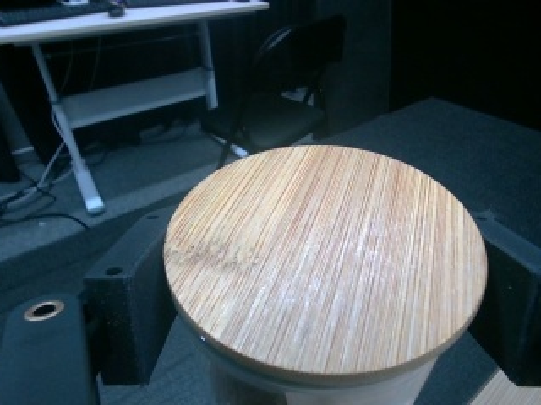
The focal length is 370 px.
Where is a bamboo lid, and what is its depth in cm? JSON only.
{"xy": [323, 257], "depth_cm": 7.4}
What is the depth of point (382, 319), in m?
0.063
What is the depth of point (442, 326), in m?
0.062
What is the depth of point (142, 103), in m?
1.802
